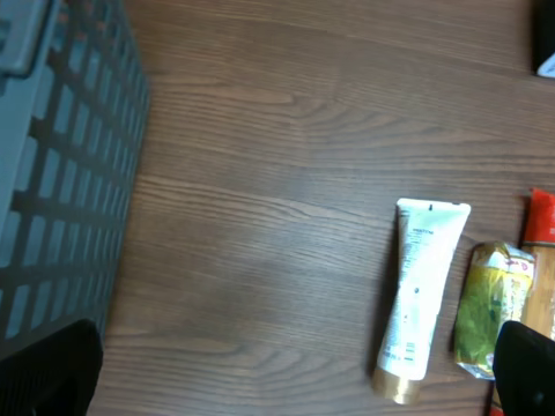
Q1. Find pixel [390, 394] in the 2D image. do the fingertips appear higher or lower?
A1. Higher

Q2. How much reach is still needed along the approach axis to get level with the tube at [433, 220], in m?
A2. About 0.282 m

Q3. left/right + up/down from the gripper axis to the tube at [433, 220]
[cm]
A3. 15.0 cm to the right / 11.4 cm down

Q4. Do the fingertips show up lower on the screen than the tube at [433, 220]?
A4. Yes

